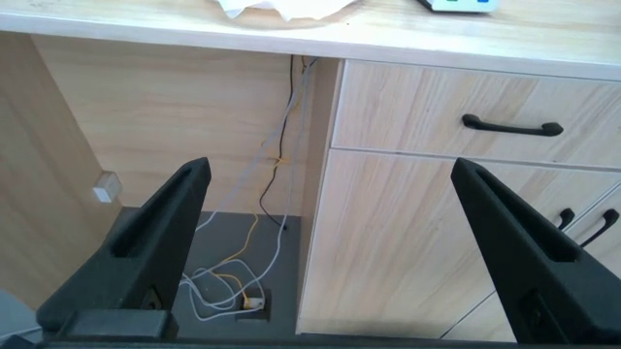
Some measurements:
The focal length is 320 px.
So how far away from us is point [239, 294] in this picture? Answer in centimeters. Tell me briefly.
The camera is separated from point [239, 294] by 111.1 centimeters.
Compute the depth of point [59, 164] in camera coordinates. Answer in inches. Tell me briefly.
Point [59, 164] sits 37.9 inches from the camera.
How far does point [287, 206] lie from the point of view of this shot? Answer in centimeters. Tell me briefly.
From where the picture was taken, point [287, 206] is about 128.0 centimeters away.
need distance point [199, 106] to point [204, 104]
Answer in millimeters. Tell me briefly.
The distance separating point [199, 106] and point [204, 104] is roughly 18 millimeters.
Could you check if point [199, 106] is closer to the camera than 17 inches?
no
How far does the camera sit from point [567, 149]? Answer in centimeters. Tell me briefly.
Point [567, 149] appears at a camera distance of 44.0 centimeters.
